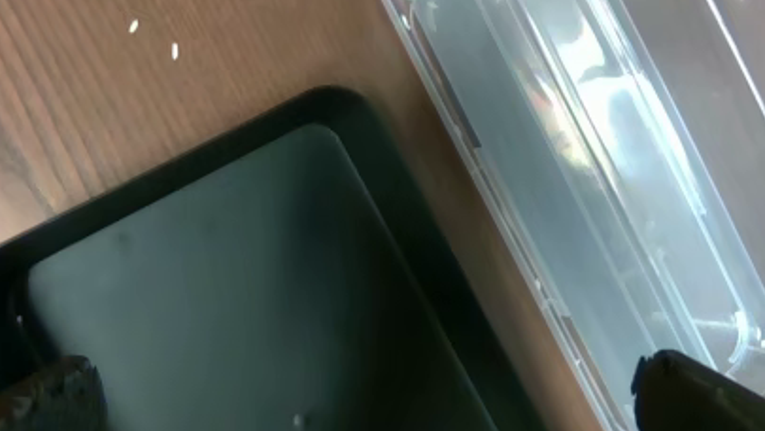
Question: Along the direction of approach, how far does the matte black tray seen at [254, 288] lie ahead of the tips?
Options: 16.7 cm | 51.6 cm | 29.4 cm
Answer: 16.7 cm

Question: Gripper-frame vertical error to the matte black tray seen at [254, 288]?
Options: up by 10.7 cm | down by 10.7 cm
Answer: down by 10.7 cm

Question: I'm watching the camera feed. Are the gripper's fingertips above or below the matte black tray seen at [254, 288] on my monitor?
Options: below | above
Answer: below

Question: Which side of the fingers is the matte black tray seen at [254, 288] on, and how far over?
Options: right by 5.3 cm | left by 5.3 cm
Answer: left by 5.3 cm

